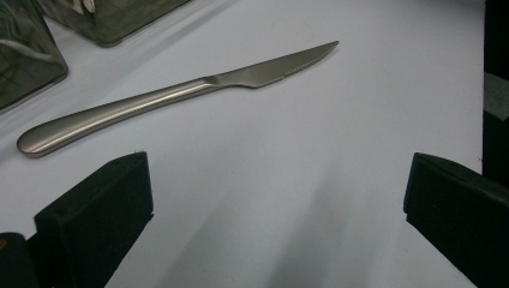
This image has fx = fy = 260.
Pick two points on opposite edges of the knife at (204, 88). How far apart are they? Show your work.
Actual size ≈ 22.9 cm
Edges: (18, 147), (335, 47)
Size in pixels = √((335 - 18)² + (147 - 47)²) = 332 px
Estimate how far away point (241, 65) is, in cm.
20.0
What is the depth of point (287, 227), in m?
0.13
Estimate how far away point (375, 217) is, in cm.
13.8
